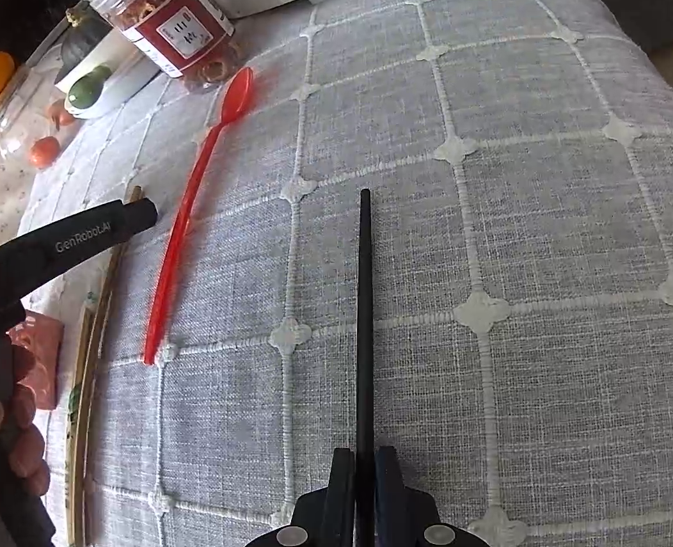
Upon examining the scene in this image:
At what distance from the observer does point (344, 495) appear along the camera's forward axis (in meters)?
0.086

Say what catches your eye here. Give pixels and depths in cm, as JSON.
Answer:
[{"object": "black chopstick", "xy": [364, 318], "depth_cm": 13.5}]

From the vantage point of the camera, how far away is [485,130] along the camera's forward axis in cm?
14.8

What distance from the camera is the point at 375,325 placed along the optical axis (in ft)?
0.443

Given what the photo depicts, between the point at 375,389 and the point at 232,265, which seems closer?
the point at 375,389

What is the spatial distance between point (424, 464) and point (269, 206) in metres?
0.129

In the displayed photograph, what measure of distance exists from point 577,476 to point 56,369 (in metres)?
0.305

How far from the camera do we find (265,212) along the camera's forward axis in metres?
0.181

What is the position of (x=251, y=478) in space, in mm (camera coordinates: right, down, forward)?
(-34, 75, 131)

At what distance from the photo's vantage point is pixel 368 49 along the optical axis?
200 mm

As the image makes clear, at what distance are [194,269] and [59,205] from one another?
10.05 inches

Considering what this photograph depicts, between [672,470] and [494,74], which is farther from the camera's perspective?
[494,74]

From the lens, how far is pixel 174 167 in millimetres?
234

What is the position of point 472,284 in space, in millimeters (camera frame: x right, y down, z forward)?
(45, 3, 126)

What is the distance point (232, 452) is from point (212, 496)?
22mm

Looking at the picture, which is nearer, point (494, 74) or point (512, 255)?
point (512, 255)

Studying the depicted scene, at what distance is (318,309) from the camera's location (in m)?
0.148

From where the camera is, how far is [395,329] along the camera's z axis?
0.430 feet
